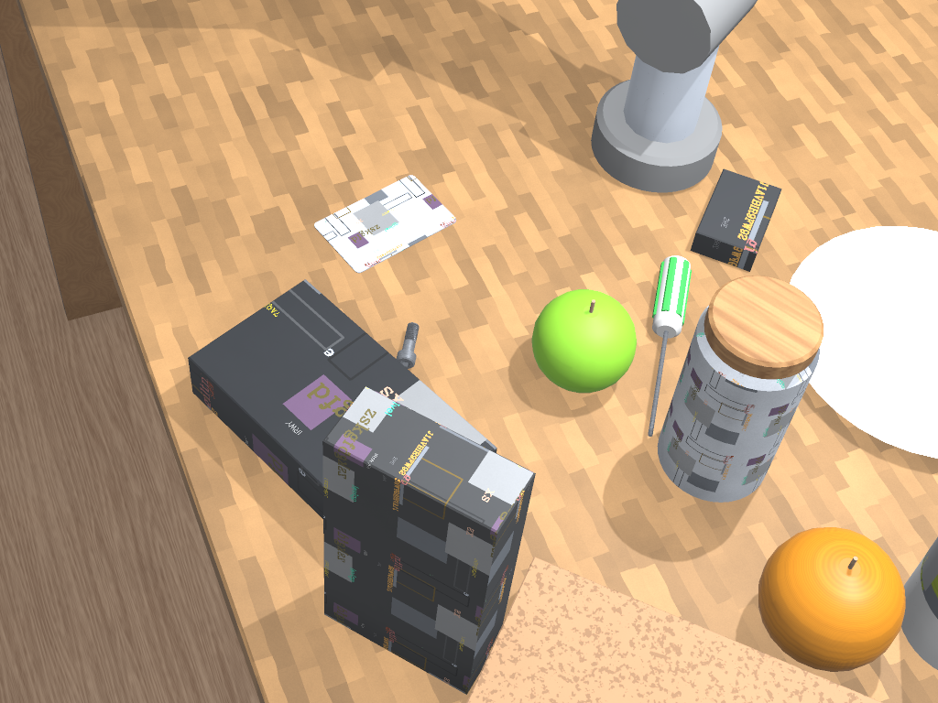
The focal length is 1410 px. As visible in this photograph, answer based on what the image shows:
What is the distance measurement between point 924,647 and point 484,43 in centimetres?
56.3

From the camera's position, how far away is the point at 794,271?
3.228 feet

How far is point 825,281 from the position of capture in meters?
0.97

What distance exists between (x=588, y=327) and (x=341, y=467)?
9.84 inches

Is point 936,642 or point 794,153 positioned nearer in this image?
point 936,642

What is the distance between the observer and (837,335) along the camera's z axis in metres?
0.94

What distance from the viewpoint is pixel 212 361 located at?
0.85 metres

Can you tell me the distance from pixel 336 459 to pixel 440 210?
1.195ft

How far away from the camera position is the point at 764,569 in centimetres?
79.3

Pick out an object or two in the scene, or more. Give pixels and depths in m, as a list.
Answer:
- box (419, 536): 0.673 m
- bolt (409, 346): 0.906 m

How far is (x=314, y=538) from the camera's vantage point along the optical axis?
82.9 cm

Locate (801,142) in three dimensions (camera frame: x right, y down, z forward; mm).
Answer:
(250, -158, 1062)

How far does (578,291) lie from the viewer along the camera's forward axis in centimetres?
88.6

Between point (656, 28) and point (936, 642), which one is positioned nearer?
point (936, 642)

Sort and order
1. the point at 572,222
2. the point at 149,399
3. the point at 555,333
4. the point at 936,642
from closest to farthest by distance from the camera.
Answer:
the point at 936,642 → the point at 555,333 → the point at 572,222 → the point at 149,399

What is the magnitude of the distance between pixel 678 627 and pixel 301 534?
0.23 m

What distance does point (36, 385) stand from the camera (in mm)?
1683

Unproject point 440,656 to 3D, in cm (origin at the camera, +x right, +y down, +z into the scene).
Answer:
(-1.6, 16.5, 76.0)
